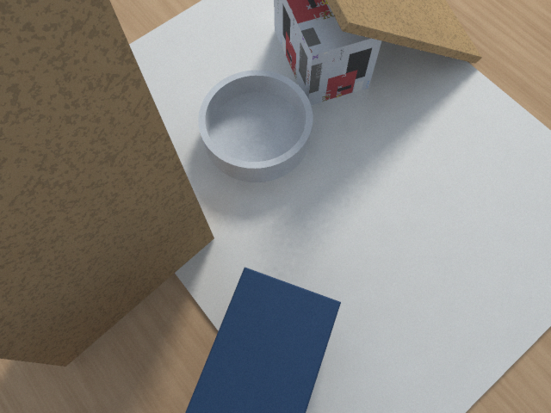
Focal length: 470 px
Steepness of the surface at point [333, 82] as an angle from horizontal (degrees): 90 deg
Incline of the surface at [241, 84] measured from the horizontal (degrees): 90 deg
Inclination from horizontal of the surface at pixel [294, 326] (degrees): 0 deg
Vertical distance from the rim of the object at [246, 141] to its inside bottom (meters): 0.02m
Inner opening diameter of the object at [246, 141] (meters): 0.07m
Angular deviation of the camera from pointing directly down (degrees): 22 deg
